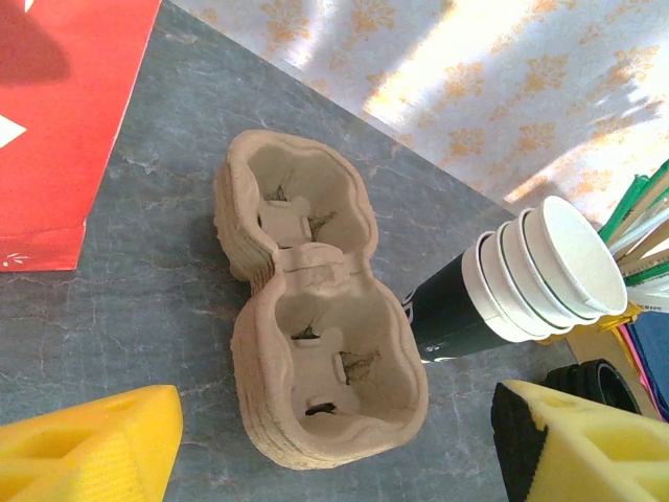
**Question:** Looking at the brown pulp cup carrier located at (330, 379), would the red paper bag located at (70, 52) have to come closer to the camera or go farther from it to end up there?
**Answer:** farther

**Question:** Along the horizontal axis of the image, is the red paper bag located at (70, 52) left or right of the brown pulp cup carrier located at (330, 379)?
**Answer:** left

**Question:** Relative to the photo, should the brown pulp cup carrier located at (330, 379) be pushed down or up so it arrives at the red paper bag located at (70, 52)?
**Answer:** up

